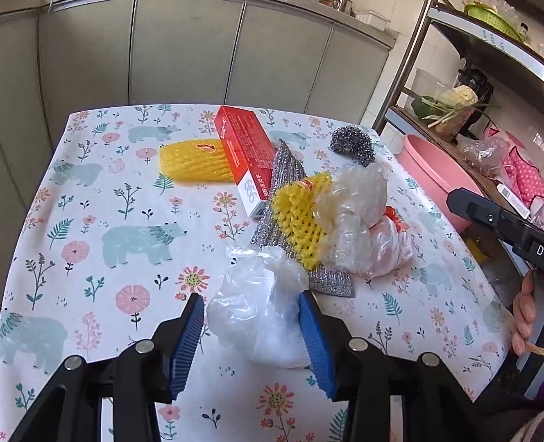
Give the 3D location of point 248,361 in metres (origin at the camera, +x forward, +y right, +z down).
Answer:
(0.132, -0.013, 0.082)

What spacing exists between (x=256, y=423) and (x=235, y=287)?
0.079m

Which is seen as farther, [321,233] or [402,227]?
[402,227]

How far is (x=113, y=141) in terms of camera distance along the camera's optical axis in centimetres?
24.4

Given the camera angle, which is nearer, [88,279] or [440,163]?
[88,279]

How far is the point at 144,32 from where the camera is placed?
62.4 centimetres

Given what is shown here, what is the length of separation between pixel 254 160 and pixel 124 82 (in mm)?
874

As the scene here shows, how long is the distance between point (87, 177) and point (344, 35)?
1.171 metres

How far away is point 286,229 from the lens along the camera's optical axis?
0.179 meters

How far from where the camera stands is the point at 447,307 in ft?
0.672

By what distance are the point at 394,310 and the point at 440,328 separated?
0.202 ft

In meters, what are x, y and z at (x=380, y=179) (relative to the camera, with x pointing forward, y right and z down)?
(0.196, 0.090, -0.035)

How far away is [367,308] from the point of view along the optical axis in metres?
0.181

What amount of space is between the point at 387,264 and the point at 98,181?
0.266 m

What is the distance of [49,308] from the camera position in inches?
4.22

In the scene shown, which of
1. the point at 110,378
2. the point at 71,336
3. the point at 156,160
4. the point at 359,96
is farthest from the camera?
the point at 359,96

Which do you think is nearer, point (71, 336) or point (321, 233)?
point (71, 336)

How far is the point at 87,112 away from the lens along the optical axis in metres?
0.262

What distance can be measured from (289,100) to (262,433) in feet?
3.892

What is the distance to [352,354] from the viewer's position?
71 millimetres

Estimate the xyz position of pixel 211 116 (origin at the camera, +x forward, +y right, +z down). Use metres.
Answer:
(0.326, -0.081, -0.147)

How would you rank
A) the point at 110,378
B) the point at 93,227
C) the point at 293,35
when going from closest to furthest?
the point at 110,378, the point at 93,227, the point at 293,35

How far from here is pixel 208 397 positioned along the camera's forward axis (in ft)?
0.359
